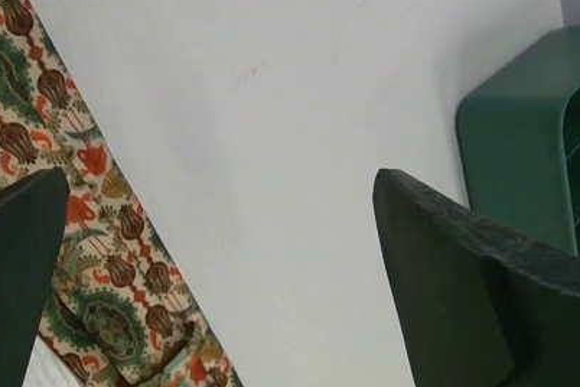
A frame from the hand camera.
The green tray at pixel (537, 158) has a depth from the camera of 15.7 inches.
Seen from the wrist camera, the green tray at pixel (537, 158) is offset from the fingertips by 8.5 inches to the right.
